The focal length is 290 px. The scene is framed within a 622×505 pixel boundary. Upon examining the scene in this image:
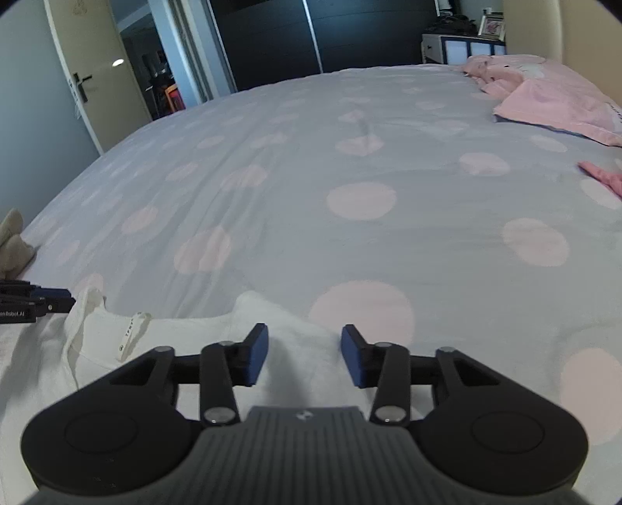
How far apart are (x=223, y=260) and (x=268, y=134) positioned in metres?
0.334

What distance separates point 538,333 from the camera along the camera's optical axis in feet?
0.460

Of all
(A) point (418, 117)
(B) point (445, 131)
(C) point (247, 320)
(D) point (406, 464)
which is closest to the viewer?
(D) point (406, 464)

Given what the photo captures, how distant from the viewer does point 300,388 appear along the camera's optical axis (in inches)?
5.36

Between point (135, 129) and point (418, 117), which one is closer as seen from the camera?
point (418, 117)

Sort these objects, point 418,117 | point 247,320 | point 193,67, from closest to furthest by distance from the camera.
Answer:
point 247,320
point 418,117
point 193,67

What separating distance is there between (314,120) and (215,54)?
6.229 feet

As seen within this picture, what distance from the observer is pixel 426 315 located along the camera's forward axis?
175 millimetres

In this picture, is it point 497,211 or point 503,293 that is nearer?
point 503,293

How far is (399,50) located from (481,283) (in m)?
1.968

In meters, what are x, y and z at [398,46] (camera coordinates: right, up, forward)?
(0.593, 1.418, 1.448)

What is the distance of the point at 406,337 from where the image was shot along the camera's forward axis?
6.60 inches

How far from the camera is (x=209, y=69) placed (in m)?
1.798

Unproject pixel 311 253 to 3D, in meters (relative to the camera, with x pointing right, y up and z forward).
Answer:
(0.004, 0.011, 0.240)

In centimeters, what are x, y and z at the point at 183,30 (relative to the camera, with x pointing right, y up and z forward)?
(-148.2, 284.8, 246.7)

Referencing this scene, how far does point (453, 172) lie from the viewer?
0.943ft

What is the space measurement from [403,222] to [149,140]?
943 millimetres

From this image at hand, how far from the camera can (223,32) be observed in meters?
1.606

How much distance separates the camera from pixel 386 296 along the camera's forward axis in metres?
0.193

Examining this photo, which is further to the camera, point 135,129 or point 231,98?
point 135,129

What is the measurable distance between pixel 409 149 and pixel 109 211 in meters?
0.502

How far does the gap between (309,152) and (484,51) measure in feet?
3.912

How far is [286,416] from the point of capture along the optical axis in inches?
2.11
